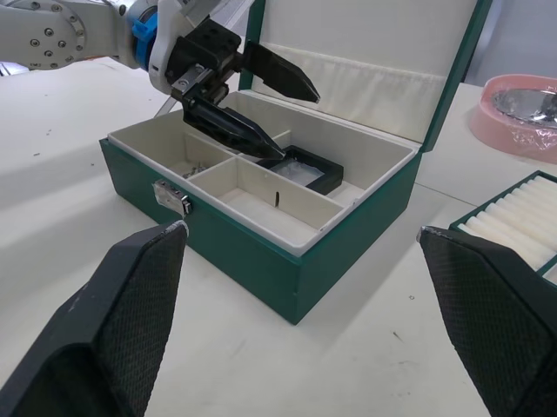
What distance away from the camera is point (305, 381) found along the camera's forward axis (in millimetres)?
188

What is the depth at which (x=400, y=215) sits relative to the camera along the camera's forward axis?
31.0 centimetres

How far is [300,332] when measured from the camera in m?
0.213

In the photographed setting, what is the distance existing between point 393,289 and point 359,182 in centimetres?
12.4

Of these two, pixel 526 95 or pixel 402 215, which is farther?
pixel 526 95

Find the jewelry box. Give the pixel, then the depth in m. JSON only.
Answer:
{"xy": [260, 253], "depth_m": 0.208}

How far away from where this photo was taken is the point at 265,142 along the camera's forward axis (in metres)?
0.247

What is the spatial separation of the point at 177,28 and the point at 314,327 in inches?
8.92

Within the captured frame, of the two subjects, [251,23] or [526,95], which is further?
[526,95]

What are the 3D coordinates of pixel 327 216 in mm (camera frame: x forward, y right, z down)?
(280, 41, 7)

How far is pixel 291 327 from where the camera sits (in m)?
0.216

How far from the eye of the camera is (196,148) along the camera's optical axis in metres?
0.349

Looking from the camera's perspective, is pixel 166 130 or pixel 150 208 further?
pixel 166 130

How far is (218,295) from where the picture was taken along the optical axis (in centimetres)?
23.5

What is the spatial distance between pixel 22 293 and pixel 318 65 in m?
0.321

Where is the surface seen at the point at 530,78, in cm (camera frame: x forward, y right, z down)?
(48.0, 36.2, -18.5)

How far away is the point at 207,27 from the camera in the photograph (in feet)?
0.859

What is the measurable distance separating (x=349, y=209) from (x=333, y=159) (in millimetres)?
138
